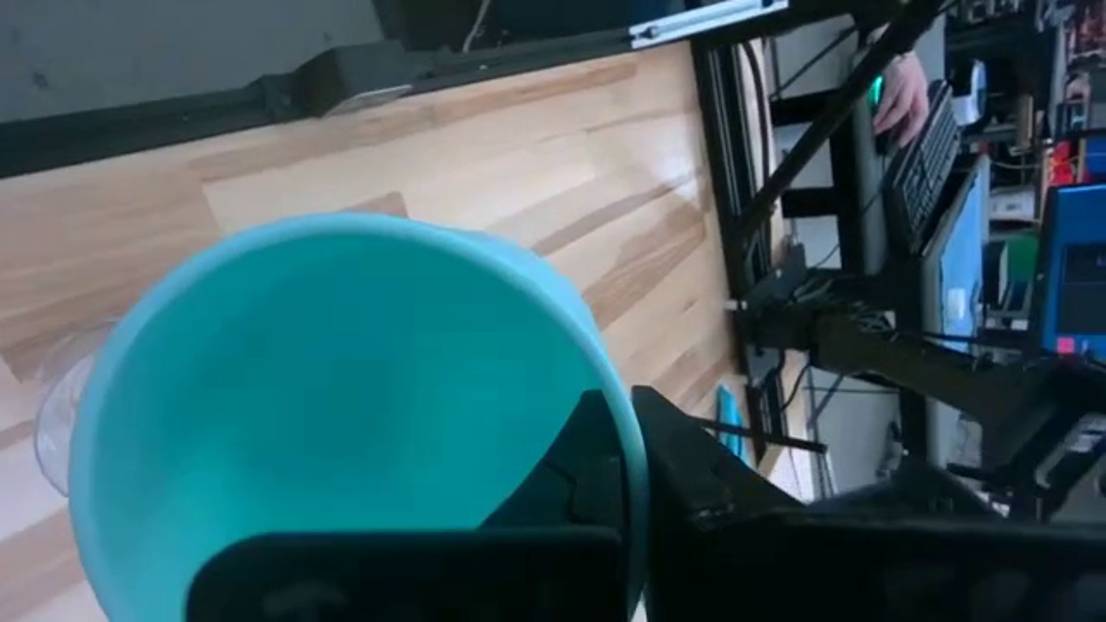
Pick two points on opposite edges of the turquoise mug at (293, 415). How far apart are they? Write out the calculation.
Actual size ~ 8.7 cm
Edges: (77, 424), (630, 401)
Apparent size = sqrt((630 - 77)**2 + (424 - 401)**2) = 553 px
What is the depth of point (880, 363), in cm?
56.1
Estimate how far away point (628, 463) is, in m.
0.079
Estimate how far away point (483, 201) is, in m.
0.420
